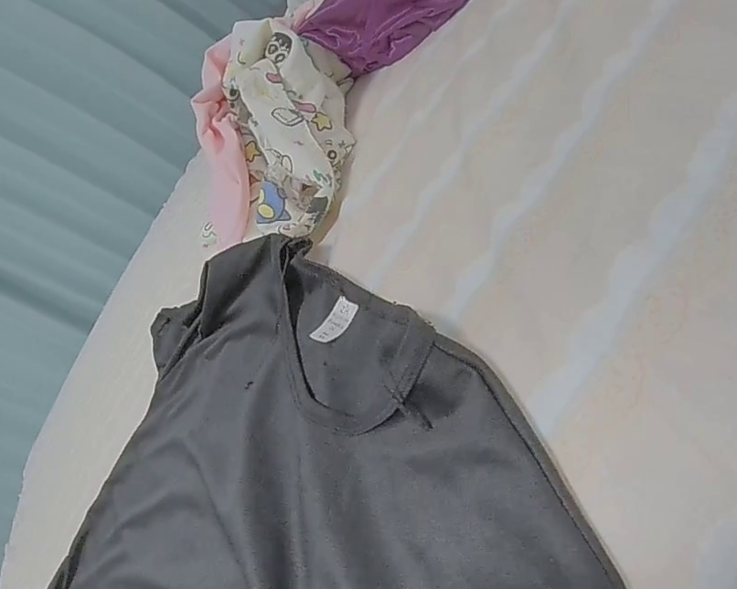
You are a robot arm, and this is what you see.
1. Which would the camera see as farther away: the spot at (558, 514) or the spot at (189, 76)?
the spot at (189, 76)
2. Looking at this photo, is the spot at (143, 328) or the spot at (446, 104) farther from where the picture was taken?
the spot at (143, 328)
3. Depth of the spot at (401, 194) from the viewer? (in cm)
approximately 32.1 centimeters
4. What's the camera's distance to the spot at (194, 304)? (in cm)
approximately 46.1 centimeters
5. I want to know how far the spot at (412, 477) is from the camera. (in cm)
approximately 18.2 centimeters
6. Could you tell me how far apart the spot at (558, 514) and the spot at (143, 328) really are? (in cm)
approximately 70.6 centimeters
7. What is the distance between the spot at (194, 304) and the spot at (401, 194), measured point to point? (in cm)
approximately 25.0 centimeters
